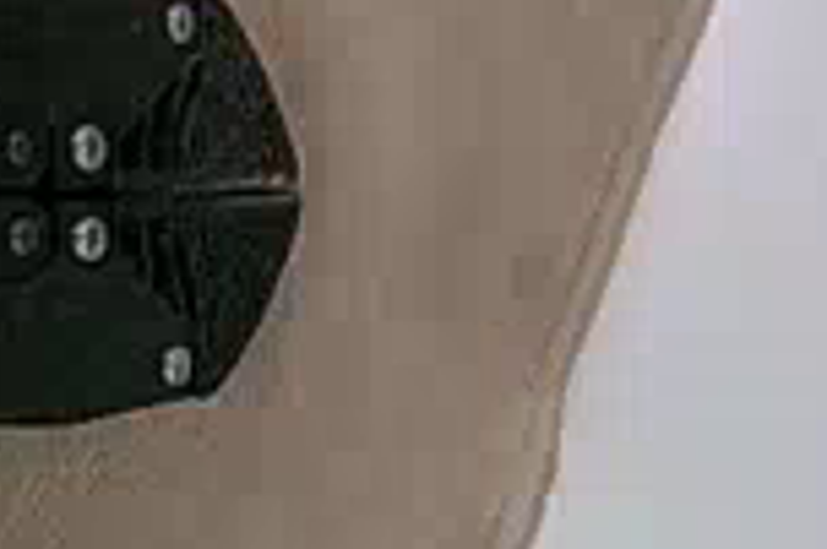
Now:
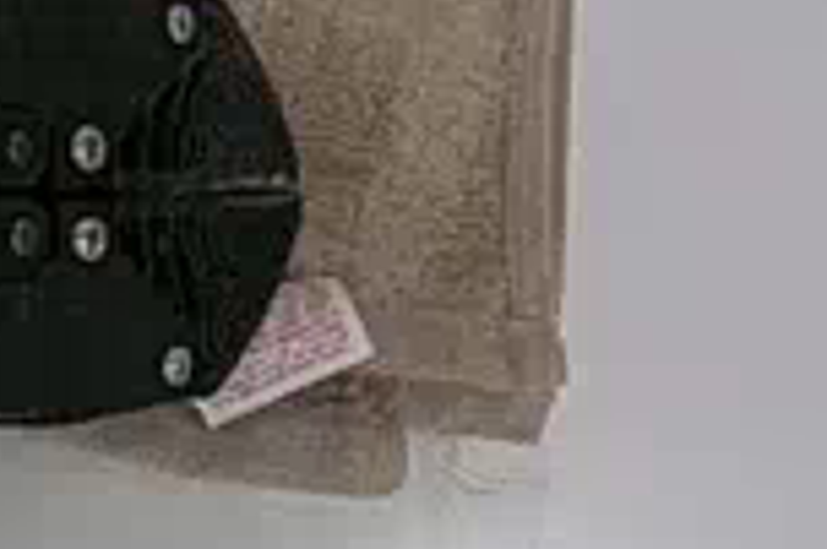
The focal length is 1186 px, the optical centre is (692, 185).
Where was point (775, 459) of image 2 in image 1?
out of view
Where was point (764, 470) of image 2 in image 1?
out of view
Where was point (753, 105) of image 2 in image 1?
out of view
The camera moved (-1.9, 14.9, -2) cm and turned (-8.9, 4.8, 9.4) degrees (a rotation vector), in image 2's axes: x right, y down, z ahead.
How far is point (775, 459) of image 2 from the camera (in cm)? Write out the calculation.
Match in image 1: out of view, so can't triangulate
Depth by eye ≈ 30.1 cm
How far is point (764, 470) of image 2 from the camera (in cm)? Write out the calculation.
Match in image 1: out of view, so can't triangulate
Depth by eye ≈ 29.8 cm
